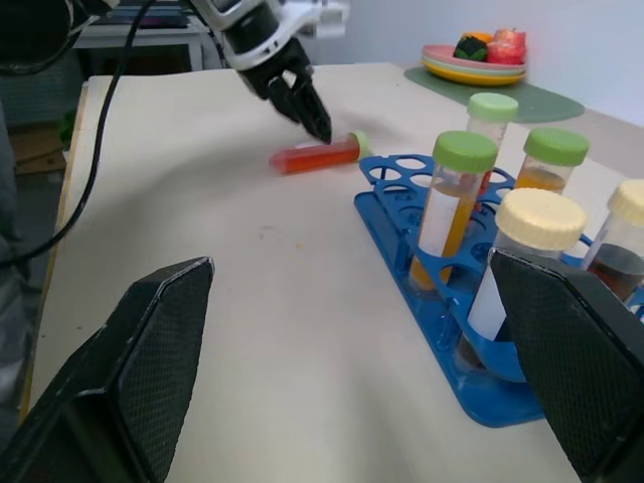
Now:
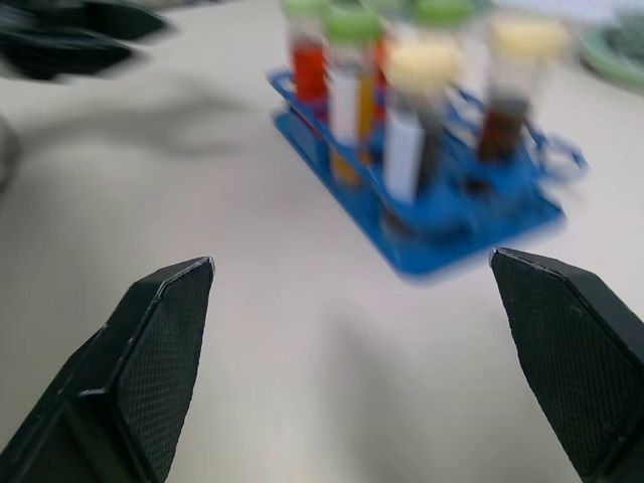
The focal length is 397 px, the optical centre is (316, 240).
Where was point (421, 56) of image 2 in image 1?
[537, 206]
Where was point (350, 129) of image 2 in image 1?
[437, 240]
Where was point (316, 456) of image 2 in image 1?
out of view
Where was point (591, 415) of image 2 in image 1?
on the gripper
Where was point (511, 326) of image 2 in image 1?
on the gripper
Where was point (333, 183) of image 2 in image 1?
[406, 284]
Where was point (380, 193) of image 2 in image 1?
[458, 315]
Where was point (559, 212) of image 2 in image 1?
out of view
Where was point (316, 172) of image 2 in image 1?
[389, 266]
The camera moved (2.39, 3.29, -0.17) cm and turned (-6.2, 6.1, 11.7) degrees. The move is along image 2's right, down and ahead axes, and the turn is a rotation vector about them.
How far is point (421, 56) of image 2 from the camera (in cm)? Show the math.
In image 1: (537, 206)
Lens distortion: small
With the camera's turn undone = (537, 206) rotated by (6.2, -6.1, -11.7) degrees = (473, 126)
Shift in y = 126 - 56 = 70 px
Pixels from centre = 126 - 240 = -114 px
Depth = (focal length * move down - pixels from centre * move ahead) / shift = (397 * 3.29 - (-114) * (-0.17)) / 70 = (1306.13 - 19.38) / 70 = 1286.75 / 70 = 18.4 cm
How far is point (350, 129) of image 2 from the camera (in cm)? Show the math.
In image 1: (437, 240)
Lens distortion: small
With the camera's turn undone = (437, 240) rotated by (6.2, -6.1, -11.7) degrees = (386, 178)
Shift in y = 178 - 129 = 49 px
Pixels from centre = 178 - 240 = -62 px
Depth = (focal length * move down - pixels from centre * move ahead) / shift = (397 * 3.29 - (-62) * (-0.17)) / 49 = (1306.13 - 10.54) / 49 = 1295.59 / 49 = 26.4 cm
